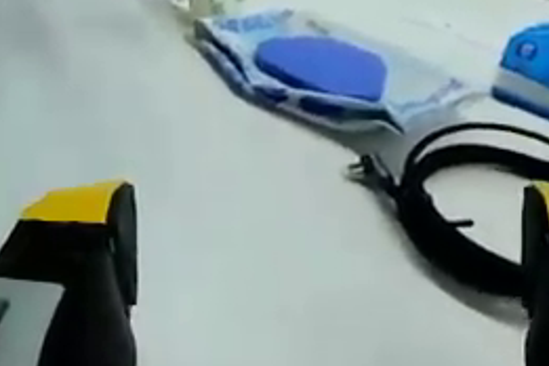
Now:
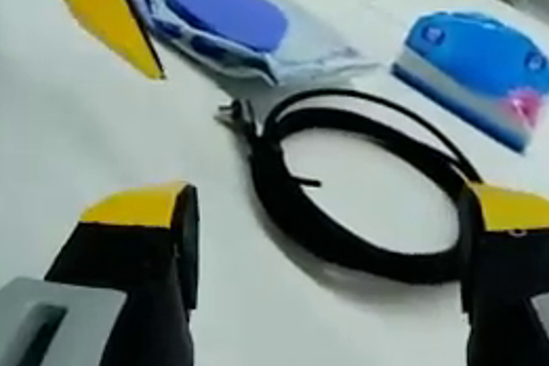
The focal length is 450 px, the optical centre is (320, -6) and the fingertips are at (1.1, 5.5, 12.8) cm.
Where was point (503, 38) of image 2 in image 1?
out of view
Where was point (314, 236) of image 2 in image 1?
[483, 275]
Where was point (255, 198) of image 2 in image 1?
[413, 249]
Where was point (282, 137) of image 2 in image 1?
[423, 184]
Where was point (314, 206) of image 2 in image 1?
[476, 245]
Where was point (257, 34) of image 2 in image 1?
[361, 83]
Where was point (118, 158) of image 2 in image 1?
[247, 223]
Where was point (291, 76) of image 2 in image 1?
[413, 121]
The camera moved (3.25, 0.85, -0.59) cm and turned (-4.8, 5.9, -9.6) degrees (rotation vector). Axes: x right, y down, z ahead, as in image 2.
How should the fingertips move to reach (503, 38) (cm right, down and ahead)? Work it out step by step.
In image 1: out of view, so can't triangulate
Depth: about 34.1 cm
Right of the camera: about 14.8 cm
Down from the camera: about 3.6 cm
Offset = (right, down, depth) - fingertips = (14.8, 3.6, 34.1) - (1.1, 5.5, 12.8) = (13.7, -1.9, 21.3) cm
If I closed now, would that point be between the fingertips? no
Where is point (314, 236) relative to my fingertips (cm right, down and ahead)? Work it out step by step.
In image 1: (483, 275)
Lens distortion: too large to triangulate
Depth: about 16.2 cm
Right of the camera: about -0.2 cm
Down from the camera: about 9.8 cm
Offset = (right, down, depth) - fingertips = (-0.2, 9.8, 16.2) - (1.1, 5.5, 12.8) = (-1.3, 4.3, 3.4) cm
If I closed now, would that point be between the fingertips? no
